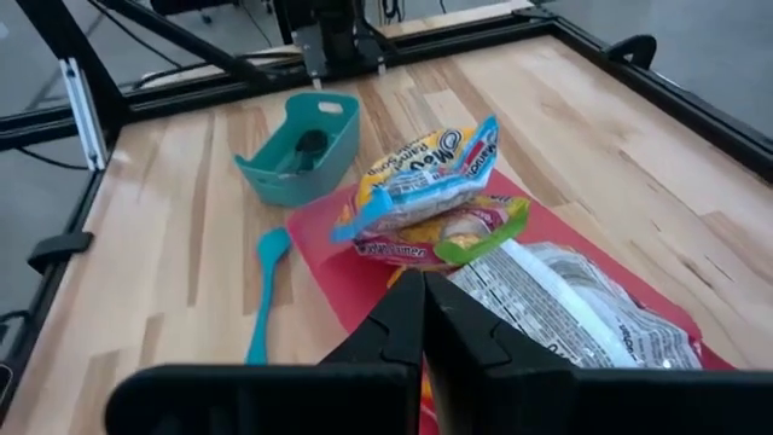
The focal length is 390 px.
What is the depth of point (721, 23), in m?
2.457
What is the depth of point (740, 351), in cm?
28.9
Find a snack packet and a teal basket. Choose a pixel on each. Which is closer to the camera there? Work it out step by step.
Snack packet: at (430, 175), depth ≈ 28.2 cm
Teal basket: at (320, 110), depth ≈ 50.6 cm
Depths: 28.2 < 50.6
Closer: snack packet
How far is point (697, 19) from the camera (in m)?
2.525
